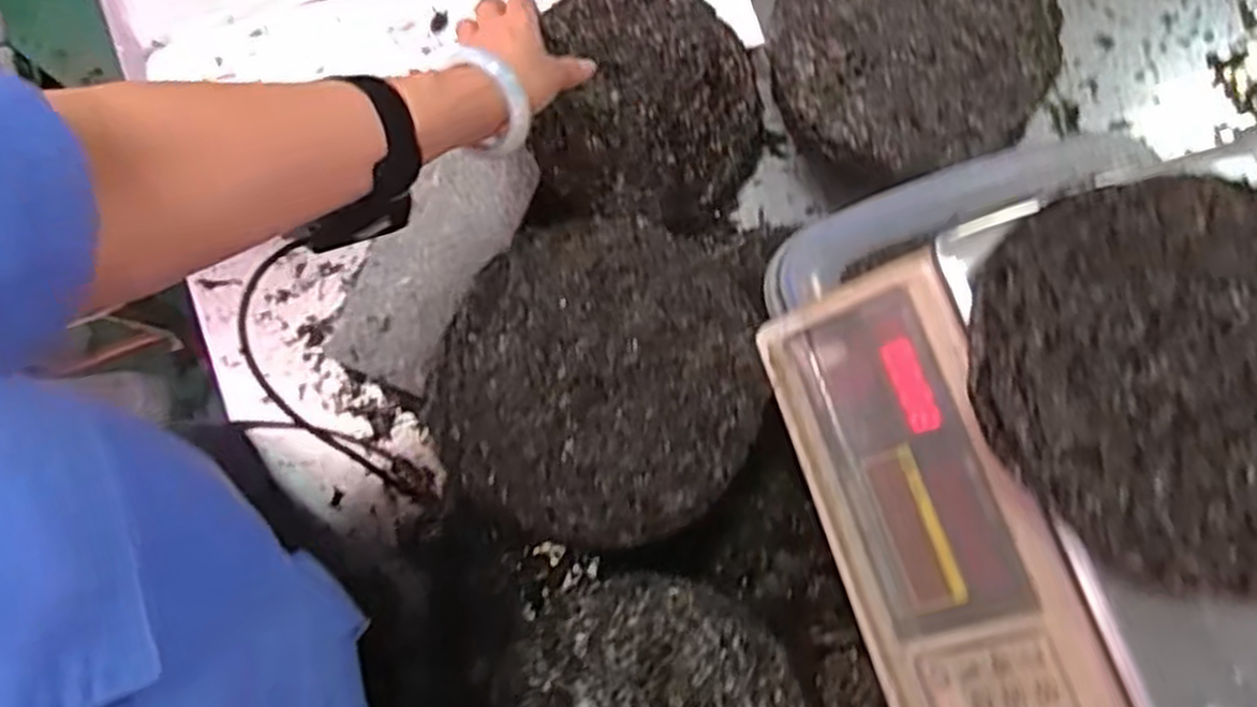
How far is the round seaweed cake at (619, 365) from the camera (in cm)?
54.4
